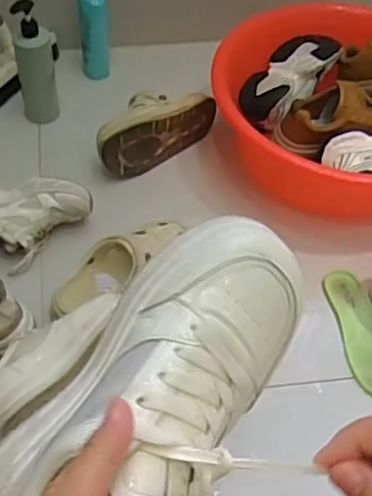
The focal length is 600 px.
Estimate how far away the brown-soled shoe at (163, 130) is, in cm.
109.8
